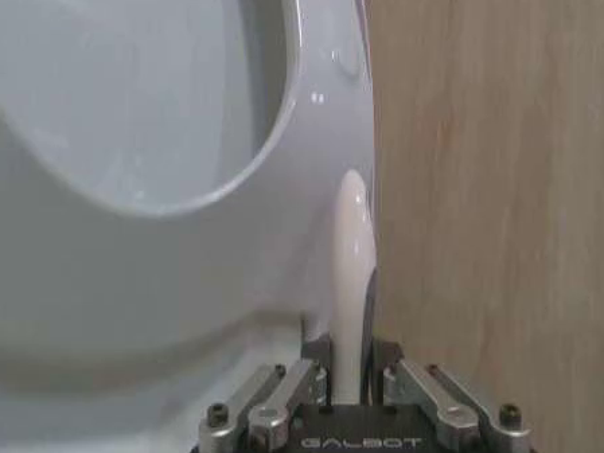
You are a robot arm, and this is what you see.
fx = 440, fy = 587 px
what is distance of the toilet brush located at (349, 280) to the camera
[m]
Close to 0.199 m.
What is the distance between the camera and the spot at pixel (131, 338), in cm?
25.6 cm or so.
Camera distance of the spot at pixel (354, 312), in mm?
195 mm.
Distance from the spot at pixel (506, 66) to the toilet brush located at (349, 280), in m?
Somewhere around 0.534 m.
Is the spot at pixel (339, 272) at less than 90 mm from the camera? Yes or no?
no
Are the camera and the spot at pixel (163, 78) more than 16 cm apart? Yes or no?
yes
